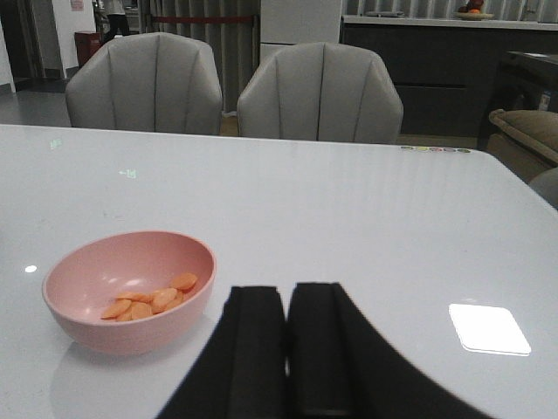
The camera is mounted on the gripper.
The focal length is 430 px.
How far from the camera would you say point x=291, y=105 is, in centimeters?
129.5cm

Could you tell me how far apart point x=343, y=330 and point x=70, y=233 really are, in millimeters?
507mm

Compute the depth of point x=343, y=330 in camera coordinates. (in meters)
0.090m

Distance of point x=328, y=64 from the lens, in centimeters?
129.0cm

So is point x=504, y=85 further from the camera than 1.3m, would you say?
yes

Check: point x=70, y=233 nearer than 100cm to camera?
yes

